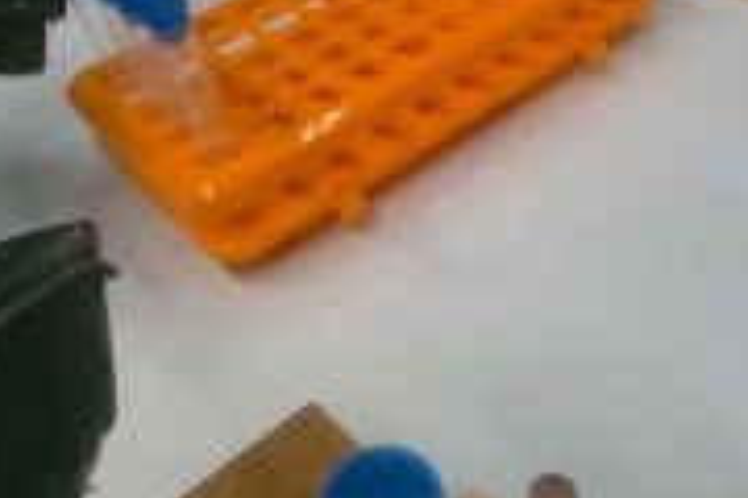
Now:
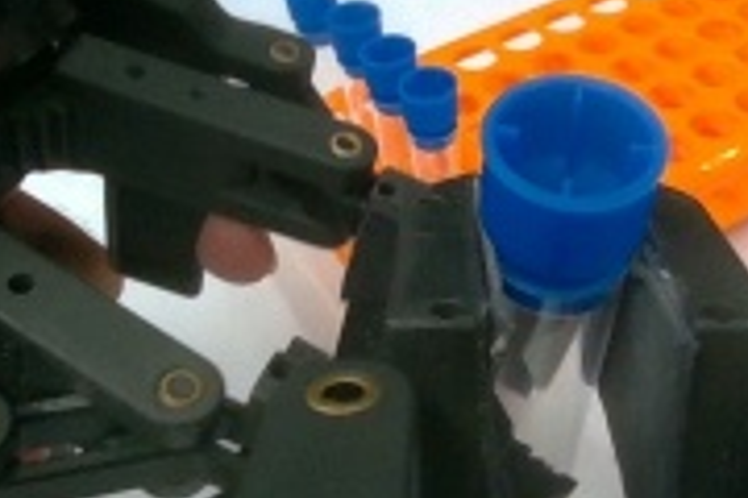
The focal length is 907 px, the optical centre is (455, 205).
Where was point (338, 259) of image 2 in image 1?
[148, 197]
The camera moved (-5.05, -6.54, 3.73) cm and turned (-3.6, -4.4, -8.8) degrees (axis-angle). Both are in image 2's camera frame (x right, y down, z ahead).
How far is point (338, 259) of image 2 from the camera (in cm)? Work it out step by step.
Same point in image 1: (148, 197)
Lens distortion: small
Corrected for the turn = (148, 197) rotated by (3.6, 4.4, 8.8) degrees = (232, 100)
Parallax in y = 100 − 259 = -159 px
Pixels from centre = 100 − 205 = -105 px
Depth = (focal length × move down − pixels from centre × move ahead) / parallax = (907 × (-6.54) − (-105) × 3.73) / (-159) = (-5931.78 − (-391.65)) / (-159) = -5540.13 / (-159) = 34.8 cm
